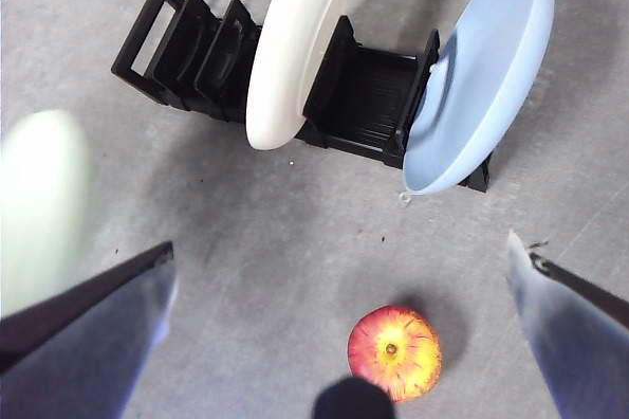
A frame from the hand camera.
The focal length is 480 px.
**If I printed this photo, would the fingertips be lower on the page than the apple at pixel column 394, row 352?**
no

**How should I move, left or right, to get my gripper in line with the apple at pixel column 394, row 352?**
right

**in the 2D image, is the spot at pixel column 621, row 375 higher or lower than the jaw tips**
lower

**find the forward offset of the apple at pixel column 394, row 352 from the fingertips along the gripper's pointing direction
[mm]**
165 millimetres

